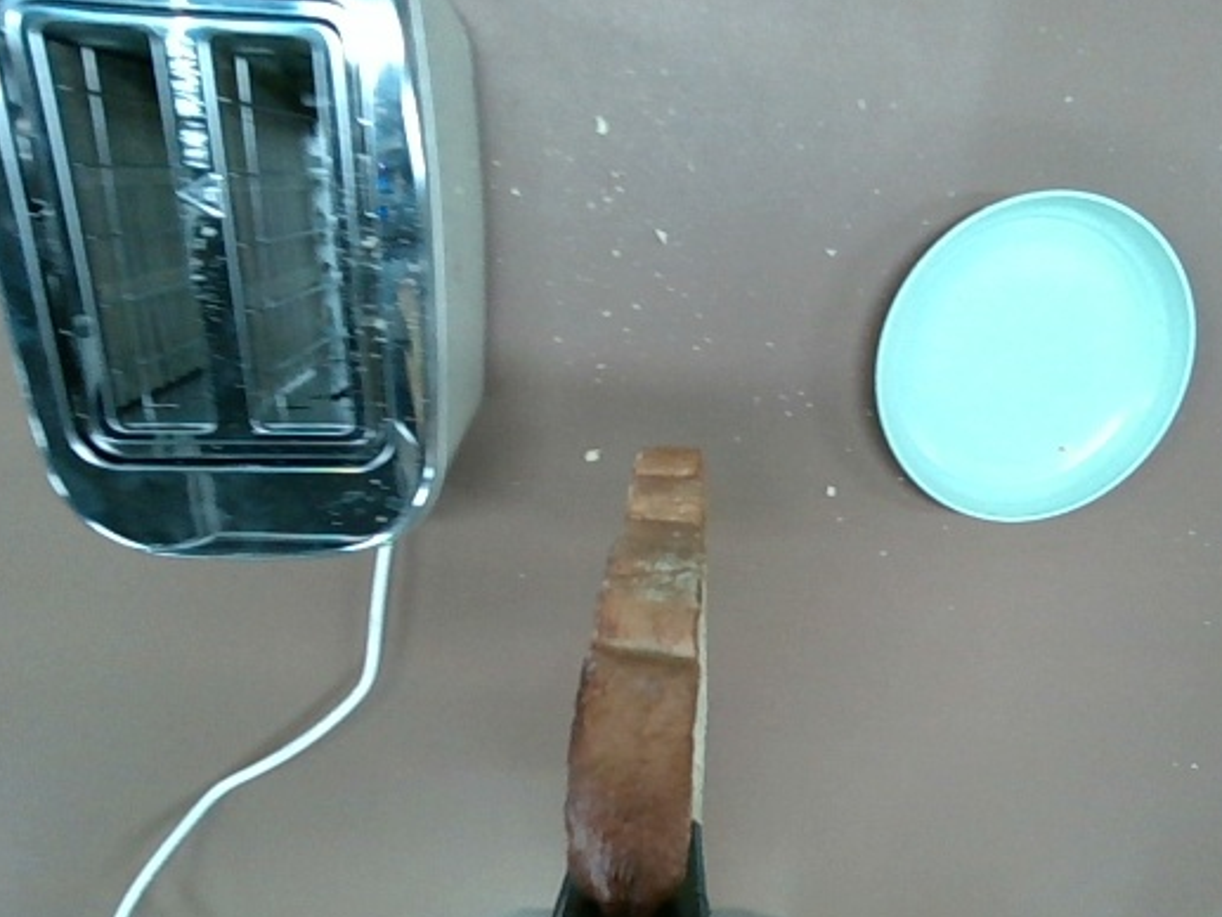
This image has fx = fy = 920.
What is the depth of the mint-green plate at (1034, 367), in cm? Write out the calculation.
True size ≈ 19.9 cm
Edge pixels: (1036, 194), (1036, 518)
Apparent size = 518 - 194 = 324 px
Distance = focal length · true size / apparent size = 920 · 19.9 / 324 = 56.5 cm
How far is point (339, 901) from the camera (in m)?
0.651
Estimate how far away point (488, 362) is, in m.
0.528
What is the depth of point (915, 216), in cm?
52.8
